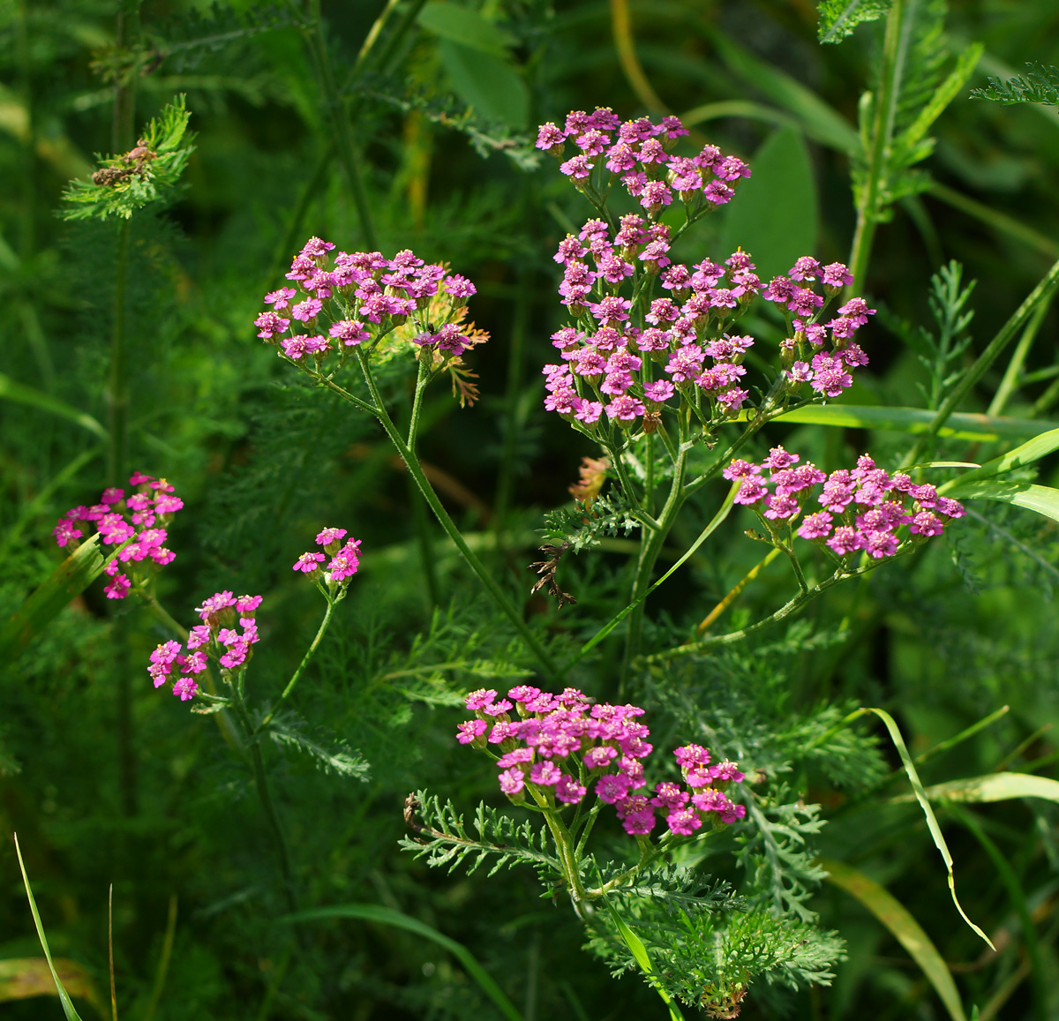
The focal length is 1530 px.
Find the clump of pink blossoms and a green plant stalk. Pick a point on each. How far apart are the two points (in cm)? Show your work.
Clump of pink blossoms: at (689, 304), depth ≈ 33.0 cm
Green plant stalk: at (448, 522), depth ≈ 33.0 cm
Offset in the image plane ≈ 7.0 cm
Depth offset = 33.0 - 33.0 = 0.0 cm
Straight-line distance = √(offset in the image plane² + depth offset²) = √(7.0² + 0.0²) = 7.0 cm
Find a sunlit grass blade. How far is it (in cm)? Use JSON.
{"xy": [927, 810], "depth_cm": 32.5}
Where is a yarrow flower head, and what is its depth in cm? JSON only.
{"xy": [594, 758], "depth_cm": 30.8}
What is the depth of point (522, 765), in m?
0.31
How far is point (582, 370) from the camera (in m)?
0.32
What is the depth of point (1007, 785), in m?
0.39
